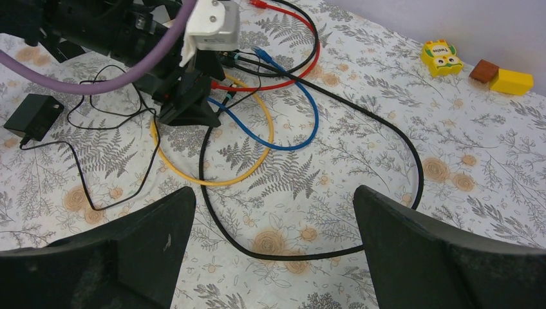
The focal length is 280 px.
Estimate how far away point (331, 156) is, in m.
0.422
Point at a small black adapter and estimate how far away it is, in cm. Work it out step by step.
Position in the image: (33, 114)
Edge pixels: (19, 136), (51, 96)
Size in the image = sqrt((51 - 19)^2 + (136 - 96)^2) = 51 px
Real size: about 7.8 cm
Depth = focal length * real size / size in the image = 280 * 7.8 / 51 = 42.8 cm
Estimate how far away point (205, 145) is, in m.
0.434
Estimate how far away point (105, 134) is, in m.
0.456
